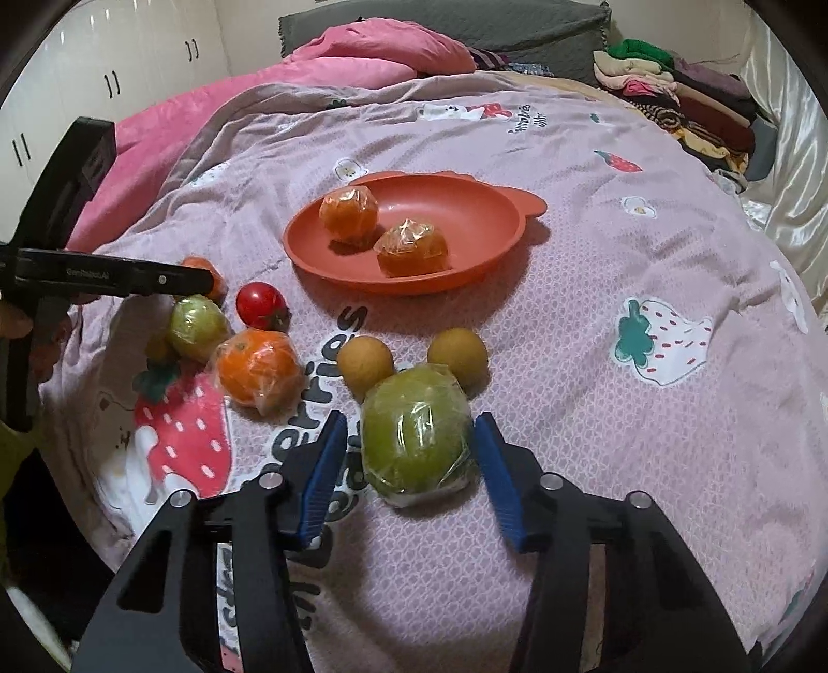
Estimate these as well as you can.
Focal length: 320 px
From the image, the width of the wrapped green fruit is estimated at 39 mm.
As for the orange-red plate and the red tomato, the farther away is the orange-red plate.
